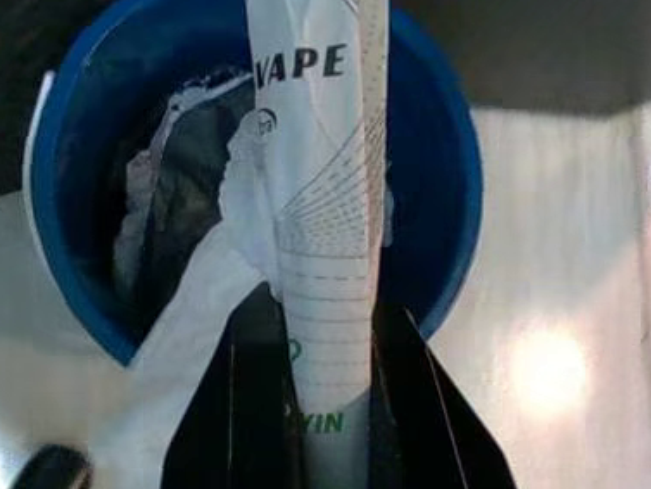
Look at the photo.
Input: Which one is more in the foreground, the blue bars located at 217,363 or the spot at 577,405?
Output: I can't see the blue bars here.
Input: Check whether the distance from the camera to the spot at 572,317 is below 40 centimeters. True or false?
Output: false
Input: Give me the range from the camera to the spot at 365,244. A rough figure will do.
Output: 8 centimeters
Input: Point to a bucket, then give the depth in centimetres.
Output: 88,118, 50 centimeters
